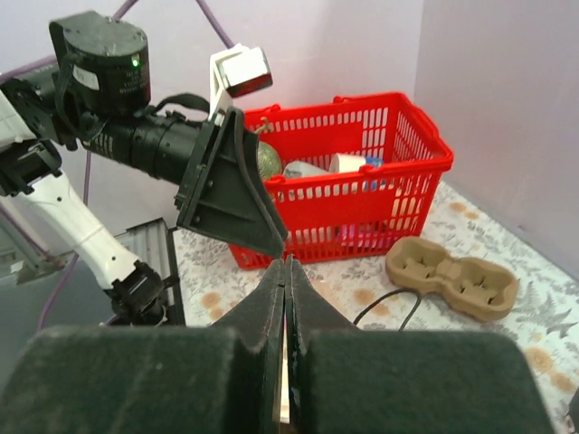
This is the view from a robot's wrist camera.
In the real scene, the spot at pixel [454, 294] and the spot at pixel [348, 131] are separated by 44.7 centimeters, point to point.
Relative to the camera, the spot at pixel [539, 33] sits at a depth of 60.8 centimeters.
Measured in 3D, the distance from the spot at pixel [538, 80] to the spot at pixel [398, 212] is 34.4 centimeters.
Of the two, the spot at pixel [454, 294] and the spot at pixel [348, 131], the farther is the spot at pixel [348, 131].
The spot at pixel [486, 286] sits 62.4 centimeters from the camera.
From where the picture was taken, the spot at pixel [538, 80] is about 63.3 centimeters away.
